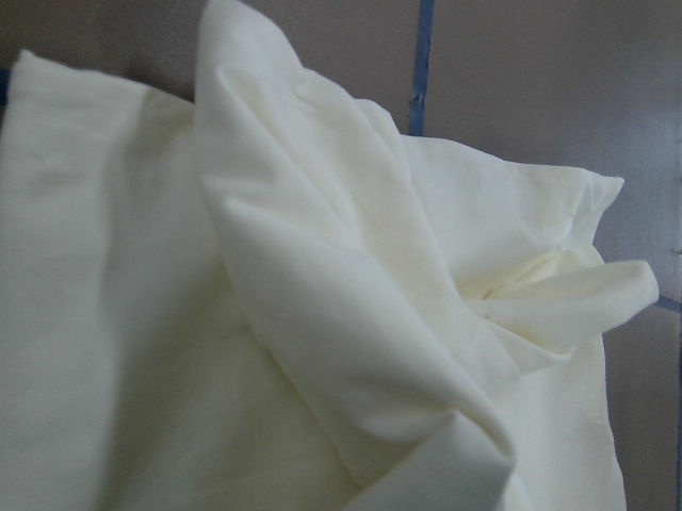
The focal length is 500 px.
3D dist the spot at pixel (x=98, y=341) to the spot at pixel (x=127, y=361) (mm): 10
3D dist the spot at pixel (x=455, y=257) to the spot at pixel (x=167, y=100) (mm): 147
3D dist the spot at pixel (x=410, y=120) to the spot at pixel (x=452, y=56) (mm): 57
the spot at pixel (x=410, y=120) camera range (mm): 240
farther from lens, the spot at pixel (x=98, y=341) or the spot at pixel (x=455, y=257): spot at pixel (x=455, y=257)
